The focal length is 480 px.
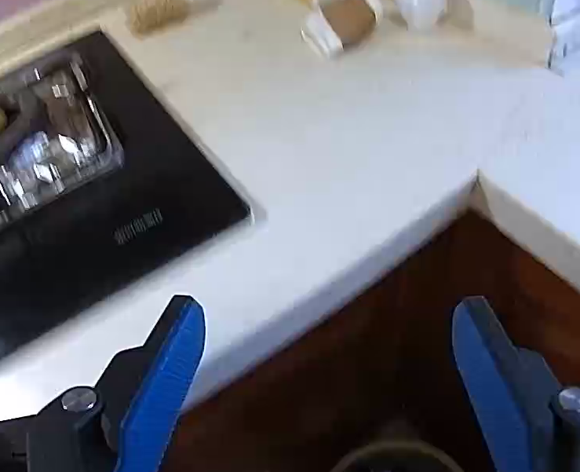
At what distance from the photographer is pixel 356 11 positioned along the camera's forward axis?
1.764 feet

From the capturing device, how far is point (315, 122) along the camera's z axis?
456mm

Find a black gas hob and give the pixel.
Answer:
[29, 196]

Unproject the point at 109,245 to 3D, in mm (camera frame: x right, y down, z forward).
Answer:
(-149, 10, 377)

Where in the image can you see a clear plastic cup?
(420, 3)

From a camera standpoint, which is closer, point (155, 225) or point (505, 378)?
point (505, 378)

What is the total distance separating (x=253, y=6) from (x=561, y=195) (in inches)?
19.75

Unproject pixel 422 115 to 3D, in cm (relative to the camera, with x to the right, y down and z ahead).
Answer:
(13.0, -11.8, 44.9)

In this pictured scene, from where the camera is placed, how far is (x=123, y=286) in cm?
35.5

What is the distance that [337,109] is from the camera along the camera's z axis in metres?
0.466

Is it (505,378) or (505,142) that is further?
(505,142)

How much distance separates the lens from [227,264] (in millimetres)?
364

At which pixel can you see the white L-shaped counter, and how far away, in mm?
(390,143), 430 mm

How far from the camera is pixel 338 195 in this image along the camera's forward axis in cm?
39.7

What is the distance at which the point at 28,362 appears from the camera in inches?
12.48

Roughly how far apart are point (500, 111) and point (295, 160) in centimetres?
21.7

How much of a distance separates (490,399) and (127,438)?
7.1 centimetres

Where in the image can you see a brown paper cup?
(339,24)

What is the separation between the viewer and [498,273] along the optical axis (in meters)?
0.435

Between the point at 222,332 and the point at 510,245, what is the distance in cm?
26.1
